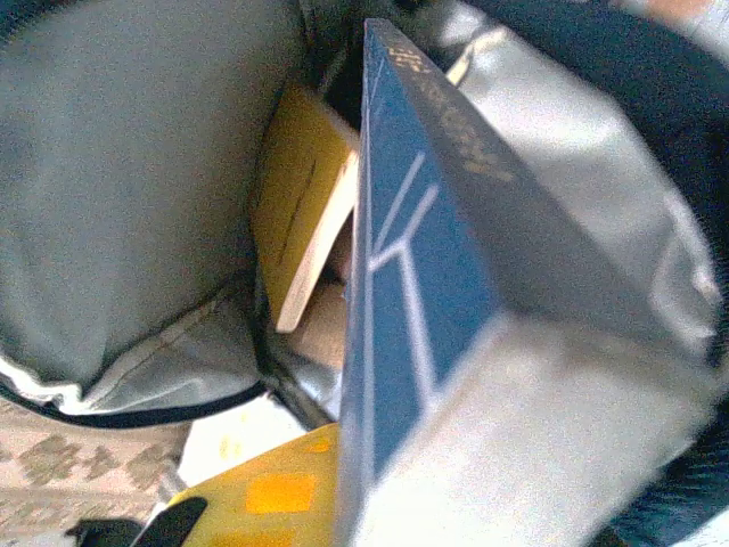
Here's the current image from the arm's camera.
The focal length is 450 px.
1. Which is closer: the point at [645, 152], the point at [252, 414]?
point at [645, 152]
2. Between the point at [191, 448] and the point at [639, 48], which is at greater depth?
point at [191, 448]
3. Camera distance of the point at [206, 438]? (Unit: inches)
23.8
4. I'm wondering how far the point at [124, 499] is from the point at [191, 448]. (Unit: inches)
5.9
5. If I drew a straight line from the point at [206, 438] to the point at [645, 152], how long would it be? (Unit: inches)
23.5
